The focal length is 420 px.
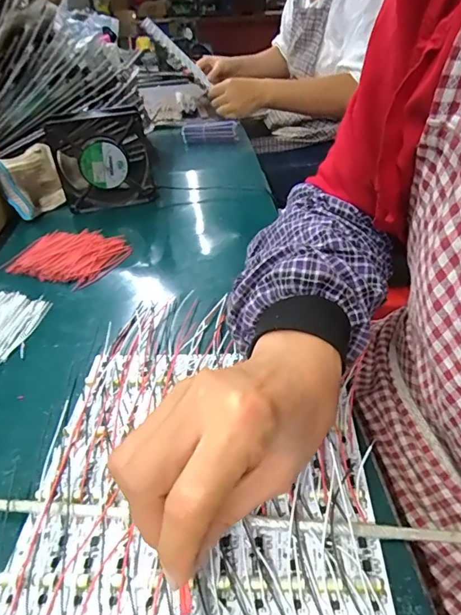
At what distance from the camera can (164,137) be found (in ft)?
2.985

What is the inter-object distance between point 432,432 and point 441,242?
0.572ft

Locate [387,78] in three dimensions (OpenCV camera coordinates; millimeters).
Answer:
(96, -140, 264)

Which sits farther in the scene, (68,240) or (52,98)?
(52,98)

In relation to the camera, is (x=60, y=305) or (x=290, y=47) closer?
(x=60, y=305)

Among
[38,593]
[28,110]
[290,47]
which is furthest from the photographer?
[290,47]

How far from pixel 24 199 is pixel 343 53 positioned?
0.751 metres

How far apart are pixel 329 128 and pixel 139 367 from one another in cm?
96.9

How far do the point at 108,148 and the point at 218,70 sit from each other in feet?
2.507

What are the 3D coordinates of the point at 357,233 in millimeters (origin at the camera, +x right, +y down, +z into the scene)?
(99, -57, 332)

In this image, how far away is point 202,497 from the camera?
6.55 inches

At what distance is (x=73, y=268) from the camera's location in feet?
1.513

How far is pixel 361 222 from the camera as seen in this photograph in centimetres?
33.5

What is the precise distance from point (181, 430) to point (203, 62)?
3.908 ft

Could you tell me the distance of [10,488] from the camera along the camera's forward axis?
261mm

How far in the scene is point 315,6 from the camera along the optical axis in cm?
101.6

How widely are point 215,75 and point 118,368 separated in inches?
42.12

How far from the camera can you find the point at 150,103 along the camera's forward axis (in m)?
1.314

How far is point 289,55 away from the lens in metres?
1.128

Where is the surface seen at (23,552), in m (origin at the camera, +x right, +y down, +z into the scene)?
(-0.113, 0.133, 0.226)

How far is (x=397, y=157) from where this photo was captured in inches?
9.59

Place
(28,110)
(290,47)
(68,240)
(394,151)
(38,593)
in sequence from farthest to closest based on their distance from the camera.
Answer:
1. (290,47)
2. (28,110)
3. (68,240)
4. (394,151)
5. (38,593)

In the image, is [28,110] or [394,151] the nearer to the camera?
[394,151]
